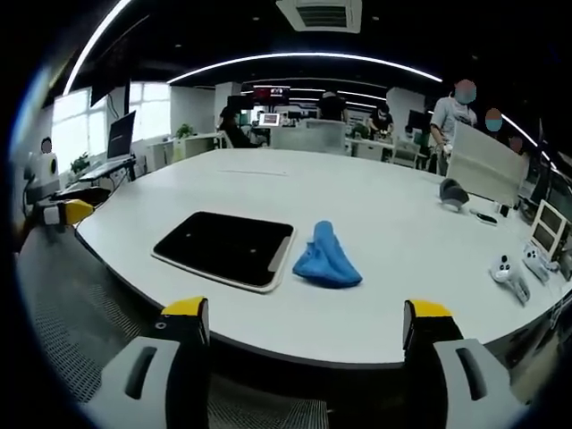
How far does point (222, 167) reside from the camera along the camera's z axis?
78.9 cm

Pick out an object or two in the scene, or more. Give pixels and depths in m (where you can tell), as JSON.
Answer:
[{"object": "mirror", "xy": [224, 249]}, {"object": "blue cleaning cloth", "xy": [328, 257], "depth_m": 0.248}, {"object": "white desk", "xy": [376, 214], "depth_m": 0.424}]

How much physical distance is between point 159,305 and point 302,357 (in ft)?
0.617

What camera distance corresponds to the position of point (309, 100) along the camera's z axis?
5323mm

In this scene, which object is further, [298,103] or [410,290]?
[298,103]

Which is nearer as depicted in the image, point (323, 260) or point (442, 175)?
point (323, 260)

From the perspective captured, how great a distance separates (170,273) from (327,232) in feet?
0.815

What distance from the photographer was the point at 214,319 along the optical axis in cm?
17.5

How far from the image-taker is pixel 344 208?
0.446 metres

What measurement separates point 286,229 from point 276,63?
18.586 ft

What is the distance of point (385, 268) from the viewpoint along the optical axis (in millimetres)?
262

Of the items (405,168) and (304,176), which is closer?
(304,176)

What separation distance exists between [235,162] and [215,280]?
2.548 feet

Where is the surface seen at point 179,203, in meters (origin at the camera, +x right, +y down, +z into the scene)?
(-0.320, -0.038, 0.439)

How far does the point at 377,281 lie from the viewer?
0.238 metres

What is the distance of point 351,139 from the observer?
8.814ft

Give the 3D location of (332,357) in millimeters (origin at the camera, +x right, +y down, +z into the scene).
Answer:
(35, 138, 144)

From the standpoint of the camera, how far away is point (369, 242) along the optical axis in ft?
1.063
